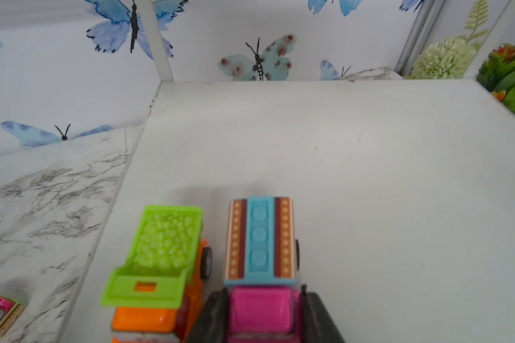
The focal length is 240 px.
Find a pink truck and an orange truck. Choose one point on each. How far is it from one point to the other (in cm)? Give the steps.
Pink truck: pixel (262, 246), depth ≈ 8.4 cm
Orange truck: pixel (153, 289), depth ≈ 8.0 cm
Offset across the image ≈ 3.8 cm
Depth offset = 8.4 - 8.0 = 0.4 cm
Total distance = √(offset across the image² + depth offset²) = √(3.8² + 0.4²) = 3.8 cm
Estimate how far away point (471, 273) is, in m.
0.113
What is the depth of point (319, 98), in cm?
20.0
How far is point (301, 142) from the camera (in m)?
0.166
